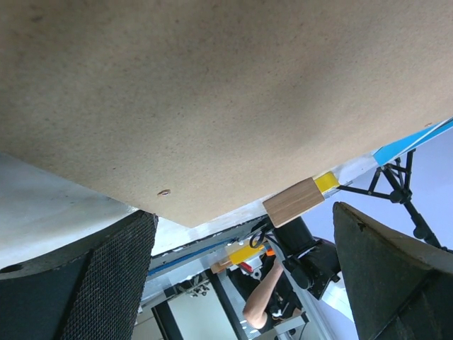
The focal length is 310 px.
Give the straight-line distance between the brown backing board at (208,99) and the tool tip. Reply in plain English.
From the end effector fingertips to the brown backing board at (208,99) it is 0.082 m.
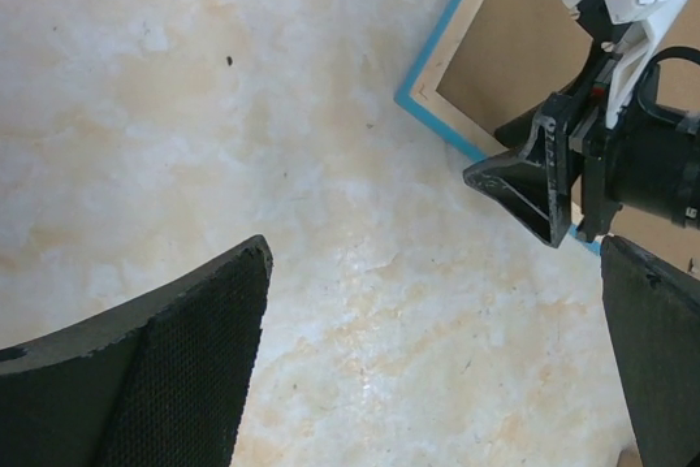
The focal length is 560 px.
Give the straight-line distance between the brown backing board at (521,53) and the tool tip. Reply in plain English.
From the end effector fingertips to the brown backing board at (521,53) it is 0.300 m.
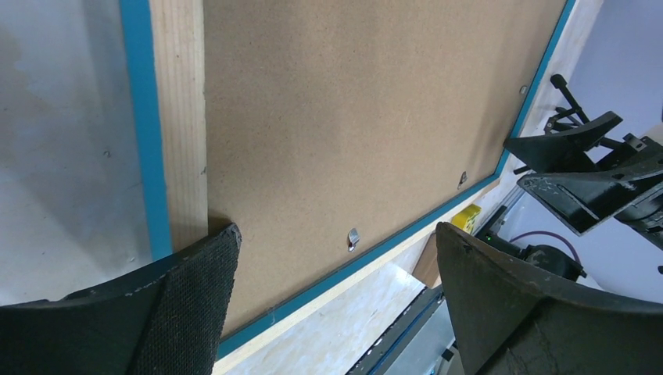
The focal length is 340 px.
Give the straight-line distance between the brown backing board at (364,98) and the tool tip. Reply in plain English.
From the end effector fingertips to the brown backing board at (364,98) it is 0.076 m.
